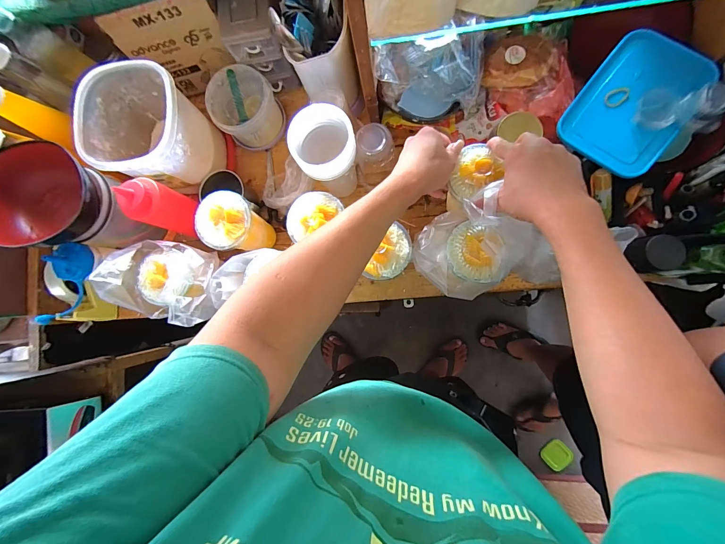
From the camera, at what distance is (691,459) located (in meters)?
0.248

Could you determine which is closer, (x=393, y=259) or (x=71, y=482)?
(x=71, y=482)

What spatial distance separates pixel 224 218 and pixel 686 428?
556 millimetres

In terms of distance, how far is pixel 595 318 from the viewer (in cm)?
30.6

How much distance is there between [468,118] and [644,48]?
0.249 metres

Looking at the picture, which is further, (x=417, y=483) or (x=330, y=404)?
(x=330, y=404)

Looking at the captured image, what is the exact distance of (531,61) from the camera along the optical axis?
51.1cm

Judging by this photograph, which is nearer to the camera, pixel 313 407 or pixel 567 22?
pixel 313 407

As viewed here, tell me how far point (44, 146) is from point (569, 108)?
82.2 cm

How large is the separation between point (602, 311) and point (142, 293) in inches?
23.60

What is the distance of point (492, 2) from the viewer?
0.343m

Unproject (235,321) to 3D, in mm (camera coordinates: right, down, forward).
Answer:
(-113, 44, 292)

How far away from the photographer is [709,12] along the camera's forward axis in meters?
0.459

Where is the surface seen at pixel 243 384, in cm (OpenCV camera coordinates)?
(-9.2, 8.6, 25.2)

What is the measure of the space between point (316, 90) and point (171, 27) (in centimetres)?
27.5

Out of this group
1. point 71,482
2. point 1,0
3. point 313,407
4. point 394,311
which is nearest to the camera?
point 71,482

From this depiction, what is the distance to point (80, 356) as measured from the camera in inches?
28.60

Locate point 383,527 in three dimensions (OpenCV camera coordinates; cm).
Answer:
(1.5, 18.3, 23.4)

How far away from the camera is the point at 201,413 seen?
8.59 inches

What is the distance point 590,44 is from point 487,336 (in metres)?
1.057

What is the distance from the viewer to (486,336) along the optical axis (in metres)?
1.366

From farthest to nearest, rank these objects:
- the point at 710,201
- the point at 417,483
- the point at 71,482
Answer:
the point at 710,201 > the point at 417,483 > the point at 71,482

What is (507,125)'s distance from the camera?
18.92 inches
